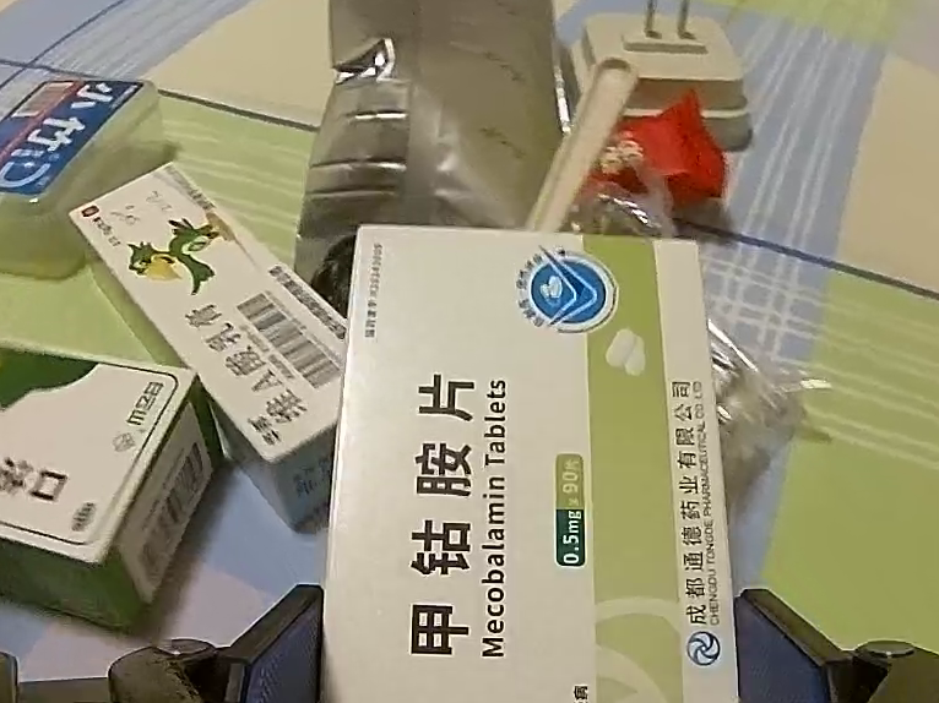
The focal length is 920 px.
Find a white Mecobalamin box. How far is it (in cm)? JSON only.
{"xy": [535, 522], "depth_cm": 13.3}
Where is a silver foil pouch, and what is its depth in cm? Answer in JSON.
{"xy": [435, 78], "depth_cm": 25.8}
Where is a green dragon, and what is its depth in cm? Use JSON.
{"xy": [218, 300], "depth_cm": 22.3}
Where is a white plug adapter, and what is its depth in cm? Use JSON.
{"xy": [668, 66], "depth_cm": 31.1}
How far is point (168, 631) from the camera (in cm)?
18.8
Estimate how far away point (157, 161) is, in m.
0.315
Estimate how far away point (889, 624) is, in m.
0.197
